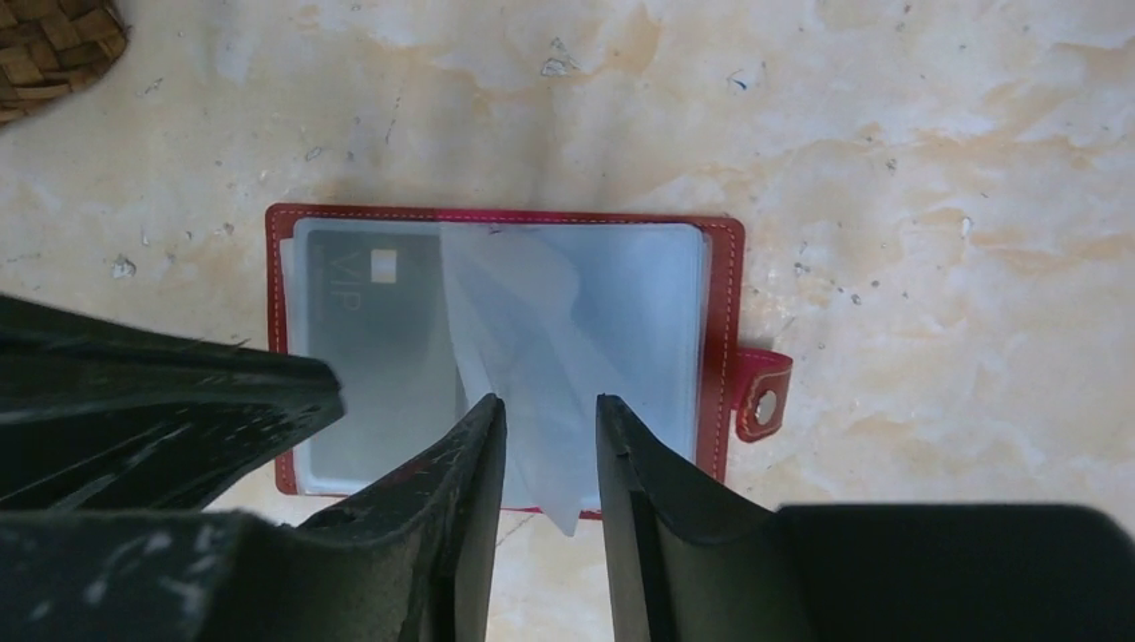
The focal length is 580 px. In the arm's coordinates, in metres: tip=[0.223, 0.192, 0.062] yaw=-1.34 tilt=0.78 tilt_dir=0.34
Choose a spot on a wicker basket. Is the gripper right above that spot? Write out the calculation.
Wicker basket: at (60, 34)
Going straight down, the gripper lands at: (567, 376)
Offset right in the picture ≈ -0.156 m
Offset up in the picture ≈ 0.106 m
Picture right, in the arm's axes = (cos(yaw), sin(yaw)) = (cos(-1.34), sin(-1.34)) = (0.229, -0.973)
Picture up, in the arm's axes = (-sin(yaw), cos(yaw)) = (0.973, 0.229)
Move = offset right × picture right + offset up × picture up = -0.156 × (0.229, -0.973) + 0.106 × (0.973, 0.229) = (0.067, 0.176) m
Goal = tip + move = (0.223, 0.192) + (0.067, 0.176) = (0.290, 0.368) m
Length of the move = √(0.067² + 0.176²) = 0.188 m
Lined up (within 0.02 m)? 0.188 ≥ 0.02, so no
